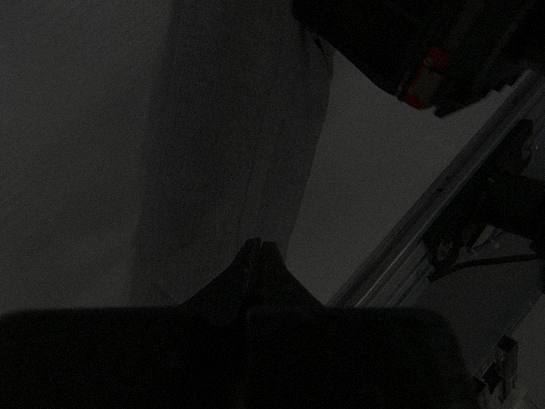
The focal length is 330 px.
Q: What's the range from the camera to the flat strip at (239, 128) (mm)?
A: 173 mm
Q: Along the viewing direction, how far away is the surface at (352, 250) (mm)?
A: 284 mm
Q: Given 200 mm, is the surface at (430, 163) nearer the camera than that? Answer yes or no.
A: no
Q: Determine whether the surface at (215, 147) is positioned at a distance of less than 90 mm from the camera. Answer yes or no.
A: no
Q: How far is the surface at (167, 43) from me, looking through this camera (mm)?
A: 149 mm
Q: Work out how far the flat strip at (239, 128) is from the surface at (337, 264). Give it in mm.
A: 155 mm
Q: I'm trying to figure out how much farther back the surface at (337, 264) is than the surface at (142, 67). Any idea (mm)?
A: 133 mm
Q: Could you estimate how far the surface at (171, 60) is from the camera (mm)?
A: 153 mm
